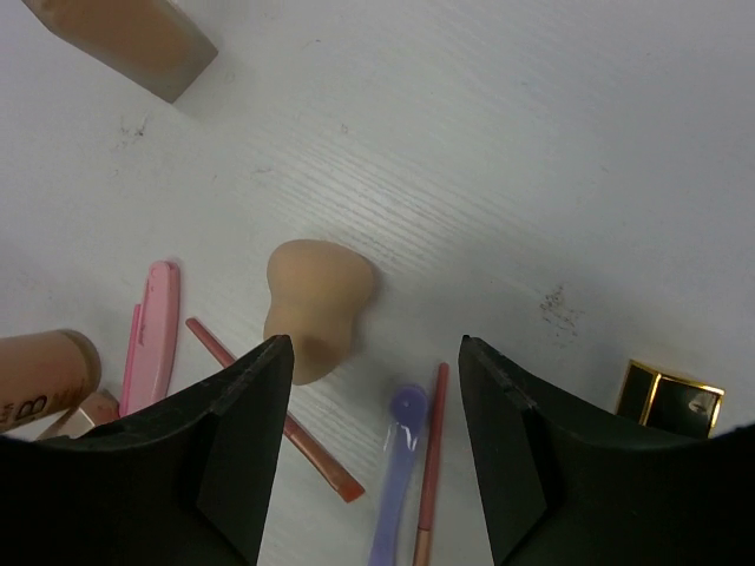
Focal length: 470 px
Do you agree or disagree: the gripper isn't to the right of the lipstick at x=674, y=395 in the wrist camera image.
Agree
Would nudging the lipstick at x=674, y=395 a little to the right in the camera's view make the gap between the lipstick at x=674, y=395 and the gripper larger or smaller?
Larger
